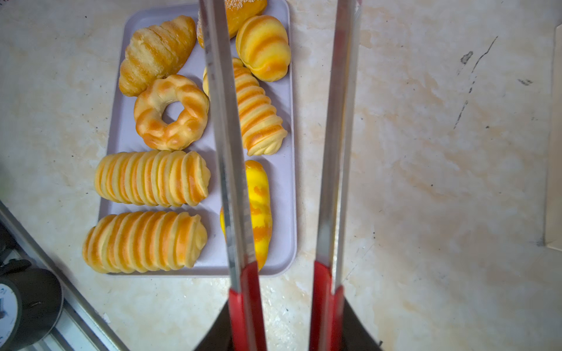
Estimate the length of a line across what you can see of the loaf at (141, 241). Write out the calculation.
Actual span: about 14.9 cm
Edge pixels: (83, 244), (207, 239)
Span in the image = sqrt((207 - 83)^2 + (244 - 239)^2) = 124 px
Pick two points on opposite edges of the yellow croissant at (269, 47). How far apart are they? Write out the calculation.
Actual span: about 6.7 cm
Edge pixels: (238, 53), (288, 44)
Span in the image = sqrt((288 - 238)^2 + (53 - 44)^2) = 51 px
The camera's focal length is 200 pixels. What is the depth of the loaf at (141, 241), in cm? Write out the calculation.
Distance from the camera = focal length * actual span / span in the image = 200 * 14.9 / 124 = 24.0 cm
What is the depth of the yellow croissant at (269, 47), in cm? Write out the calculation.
Distance from the camera = focal length * actual span / span in the image = 200 * 6.7 / 51 = 26.3 cm
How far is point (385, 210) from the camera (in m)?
0.247
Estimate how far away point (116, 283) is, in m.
0.261
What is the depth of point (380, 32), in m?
0.290
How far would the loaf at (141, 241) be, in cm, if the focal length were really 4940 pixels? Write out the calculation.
Distance from the camera = focal length * actual span / span in the image = 4940 * 14.9 / 124 = 593.6 cm
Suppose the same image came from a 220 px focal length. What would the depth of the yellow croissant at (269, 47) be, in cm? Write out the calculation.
Distance from the camera = focal length * actual span / span in the image = 220 * 6.7 / 51 = 28.9 cm
